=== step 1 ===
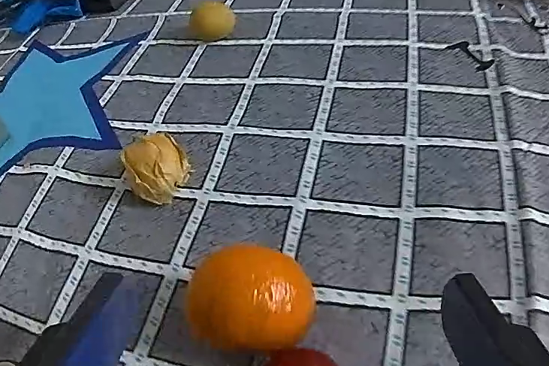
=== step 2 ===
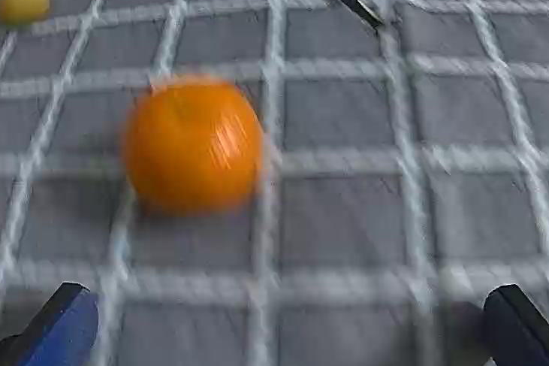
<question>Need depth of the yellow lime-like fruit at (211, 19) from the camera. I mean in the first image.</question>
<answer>I'd estimate 10.6 inches.</answer>
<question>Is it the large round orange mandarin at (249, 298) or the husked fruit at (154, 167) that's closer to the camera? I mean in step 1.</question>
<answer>It looks like the large round orange mandarin is nearer.</answer>
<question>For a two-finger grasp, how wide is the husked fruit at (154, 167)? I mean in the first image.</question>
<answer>Something like 1.1 inches.</answer>
